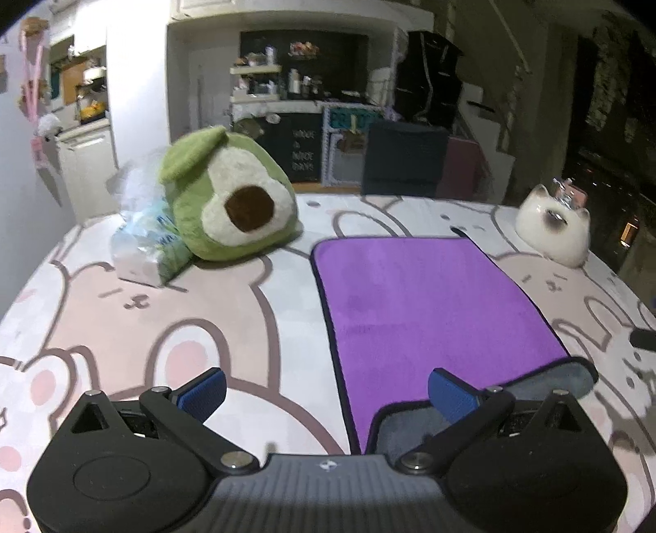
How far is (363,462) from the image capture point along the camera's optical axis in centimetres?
6.0

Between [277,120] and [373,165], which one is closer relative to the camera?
[373,165]

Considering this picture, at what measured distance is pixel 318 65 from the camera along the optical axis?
5.251 ft

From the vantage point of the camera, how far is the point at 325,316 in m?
0.321

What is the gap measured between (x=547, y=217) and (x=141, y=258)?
670 mm

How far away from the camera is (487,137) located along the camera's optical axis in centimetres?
186.6

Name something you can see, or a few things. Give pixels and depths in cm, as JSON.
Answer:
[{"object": "avocado plush", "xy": [230, 205], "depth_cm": 35.3}, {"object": "grey underside", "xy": [550, 379], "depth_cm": 24.7}, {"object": "plastic-wrapped tissue pack", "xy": [144, 246], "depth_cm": 31.5}, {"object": "purple towel", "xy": [431, 304], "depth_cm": 34.6}]

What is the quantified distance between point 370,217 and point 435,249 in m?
0.136

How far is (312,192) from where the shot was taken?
2.025 metres

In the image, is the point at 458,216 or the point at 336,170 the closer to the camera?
the point at 458,216

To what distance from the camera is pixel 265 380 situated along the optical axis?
260 mm

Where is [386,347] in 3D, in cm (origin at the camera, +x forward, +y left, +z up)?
(29.1, -5.8, -4.6)

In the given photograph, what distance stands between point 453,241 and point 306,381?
0.356 meters

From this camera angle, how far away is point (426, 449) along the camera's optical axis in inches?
2.50

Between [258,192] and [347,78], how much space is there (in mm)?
2140

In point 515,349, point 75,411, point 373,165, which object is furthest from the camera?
point 373,165

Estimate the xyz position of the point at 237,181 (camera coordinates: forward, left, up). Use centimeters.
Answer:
(35.8, 11.3, 14.9)

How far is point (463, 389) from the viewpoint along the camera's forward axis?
0.352ft
